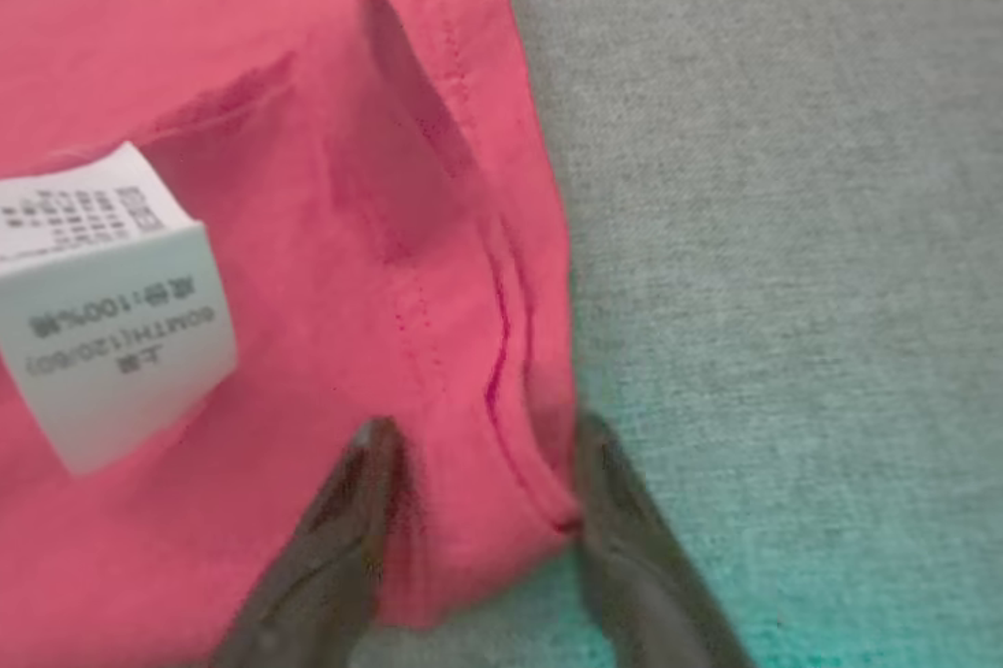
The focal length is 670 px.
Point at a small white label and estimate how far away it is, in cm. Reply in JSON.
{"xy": [95, 301], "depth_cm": 8.5}
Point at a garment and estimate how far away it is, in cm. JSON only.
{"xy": [471, 519], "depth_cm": 9.5}
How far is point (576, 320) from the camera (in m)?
0.110
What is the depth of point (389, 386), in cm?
10.8
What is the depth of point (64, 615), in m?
0.098
